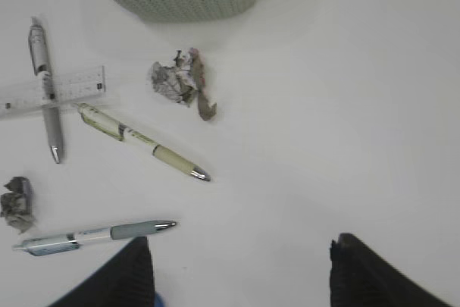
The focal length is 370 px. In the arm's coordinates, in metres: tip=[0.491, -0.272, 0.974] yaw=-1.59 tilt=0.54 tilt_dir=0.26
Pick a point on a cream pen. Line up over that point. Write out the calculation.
Cream pen: pixel (144, 141)
Where the gripper would land: (273, 219)
Gap right in the picture ≈ -0.110 m
Gap up in the picture ≈ 0.068 m
Picture right, in the arm's axes = (cos(yaw), sin(yaw)) = (cos(-1.59), sin(-1.59)) = (-0.019, -1.000)
Picture up, in the arm's axes = (-sin(yaw), cos(yaw)) = (1.000, -0.019)
Move = gap right × picture right + gap up × picture up = -0.110 × (-0.019, -1.000) + 0.068 × (1.000, -0.019) = (0.070, 0.109) m
Target = tip + move = (0.491, -0.272) + (0.070, 0.109) = (0.561, -0.163) m
Distance to move = √(0.070² + 0.109²) = 0.130 m
Lined up before the move (within 0.02 m)? 0.130 ≥ 0.02, so no
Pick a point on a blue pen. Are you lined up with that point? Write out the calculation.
Blue pen: pixel (94, 234)
Where the gripper would land: (273, 219)
Gap right in the picture ≈ -0.152 m
Gap up in the picture ≈ -0.012 m
Picture right, in the arm's axes = (cos(yaw), sin(yaw)) = (cos(-1.59), sin(-1.59)) = (-0.019, -1.000)
Picture up, in the arm's axes = (-sin(yaw), cos(yaw)) = (1.000, -0.019)
Move = gap right × picture right + gap up × picture up = -0.152 × (-0.019, -1.000) + (-0.012) × (1.000, -0.019) = (-0.009, 0.152) m
Target = tip + move = (0.491, -0.272) + (-0.009, 0.152) = (0.482, -0.120) m
Distance to move = √((-0.009)² + 0.152²) = 0.152 m
Lined up (within 0.02 m)? 0.152 ≥ 0.02, so no
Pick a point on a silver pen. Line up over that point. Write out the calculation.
Silver pen: pixel (48, 91)
Where the gripper would land: (273, 219)
Gap right in the picture ≈ -0.203 m
Gap up in the picture ≈ 0.117 m
Picture right, in the arm's axes = (cos(yaw), sin(yaw)) = (cos(-1.59), sin(-1.59)) = (-0.019, -1.000)
Picture up, in the arm's axes = (-sin(yaw), cos(yaw)) = (1.000, -0.019)
Move = gap right × picture right + gap up × picture up = -0.203 × (-0.019, -1.000) + 0.117 × (1.000, -0.019) = (0.121, 0.201) m
Target = tip + move = (0.491, -0.272) + (0.121, 0.201) = (0.612, -0.071) m
Distance to move = √(0.121² + 0.201²) = 0.235 m
Lined up before the move (within 0.02 m)? 0.235 ≥ 0.02, so no
